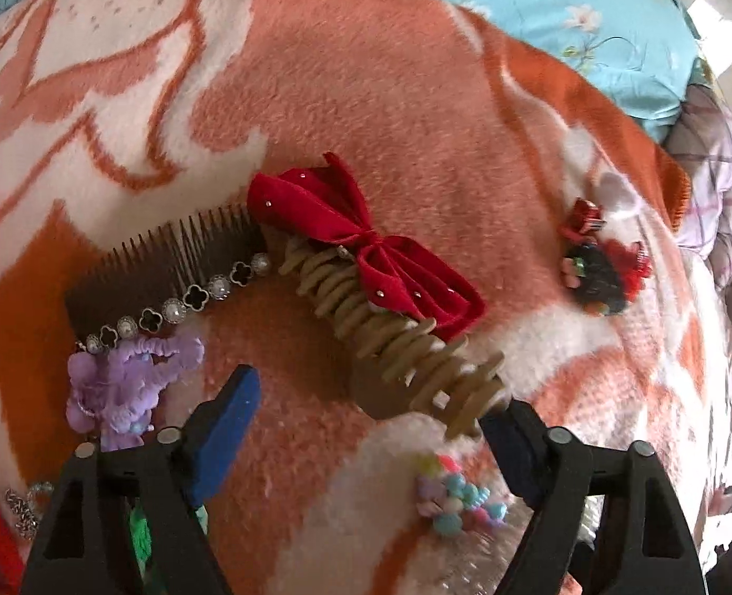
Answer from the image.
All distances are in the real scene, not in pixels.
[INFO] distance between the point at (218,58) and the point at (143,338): 8.6 inches.
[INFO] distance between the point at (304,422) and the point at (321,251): 3.0 inches.
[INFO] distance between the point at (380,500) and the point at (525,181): 9.1 inches.
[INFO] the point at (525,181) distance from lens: 8.5 inches.
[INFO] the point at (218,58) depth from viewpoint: 7.4 inches.
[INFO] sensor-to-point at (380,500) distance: 5.1 inches.
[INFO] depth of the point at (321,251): 5.4 inches.
